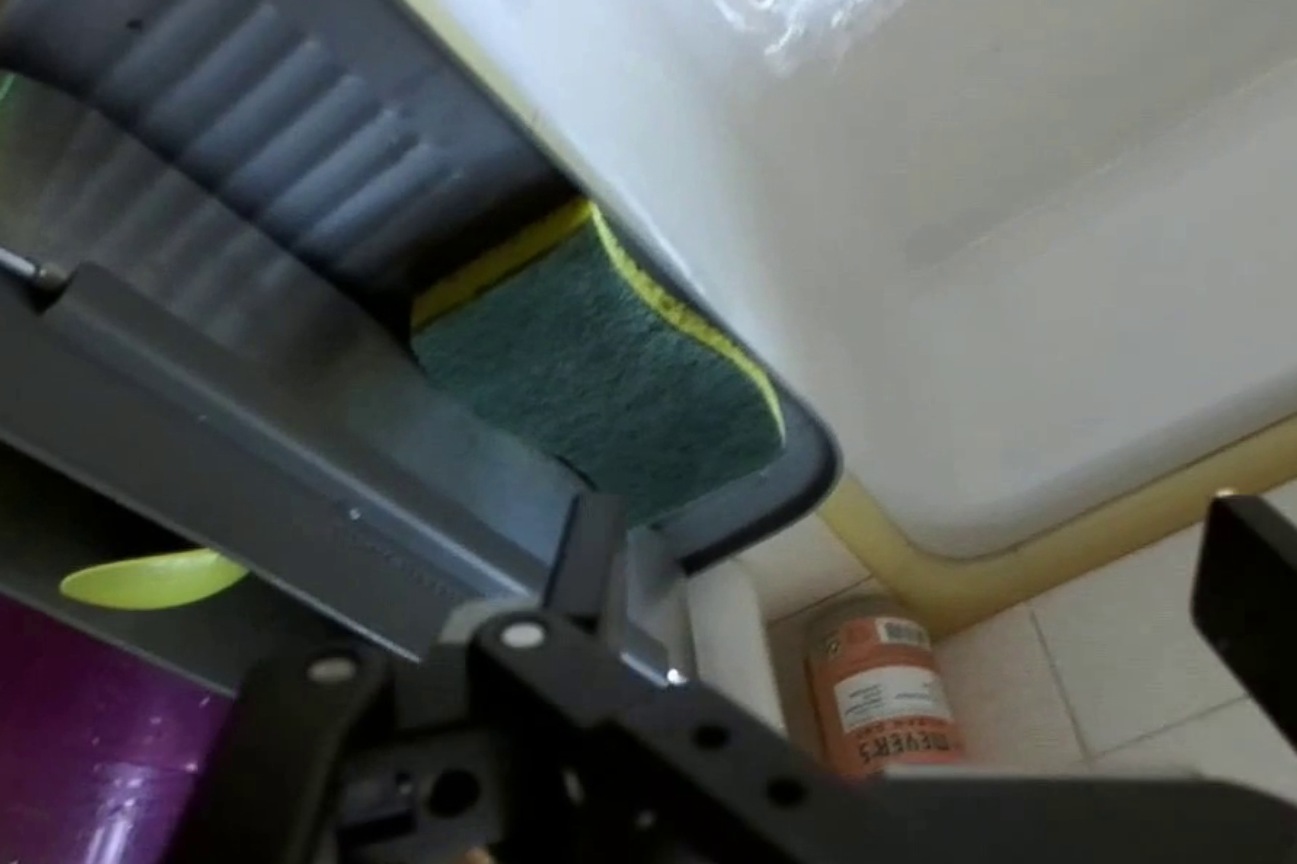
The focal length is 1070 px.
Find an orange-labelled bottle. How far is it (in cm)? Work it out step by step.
Position in the image: (889, 690)
Edges: (810, 705), (938, 671)
Size in pixels = √((938 − 810)² + (705 − 671)²) = 132 px
Actual size ≈ 6.8 cm
Depth = focal length × actual size / size in pixels = 1070 × 6.8 / 132 = 55.1 cm
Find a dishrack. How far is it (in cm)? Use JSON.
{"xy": [202, 441], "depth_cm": 25.1}
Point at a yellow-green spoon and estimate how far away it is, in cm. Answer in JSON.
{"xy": [151, 578], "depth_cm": 25.0}
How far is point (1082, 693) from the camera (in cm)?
55.0
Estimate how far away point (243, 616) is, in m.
0.299
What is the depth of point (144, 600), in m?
0.254
